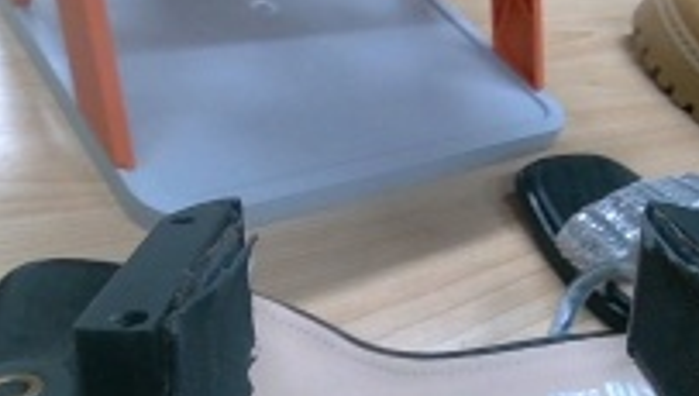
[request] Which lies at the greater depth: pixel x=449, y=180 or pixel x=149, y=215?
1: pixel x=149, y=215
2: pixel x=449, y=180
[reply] 2
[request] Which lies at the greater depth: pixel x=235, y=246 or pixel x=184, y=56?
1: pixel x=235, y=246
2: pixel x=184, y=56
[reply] 2
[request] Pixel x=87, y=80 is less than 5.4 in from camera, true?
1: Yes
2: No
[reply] 2
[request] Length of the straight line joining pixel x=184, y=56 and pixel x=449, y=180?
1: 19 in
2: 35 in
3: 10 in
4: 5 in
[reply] 4
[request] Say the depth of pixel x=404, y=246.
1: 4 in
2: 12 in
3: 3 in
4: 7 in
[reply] 2
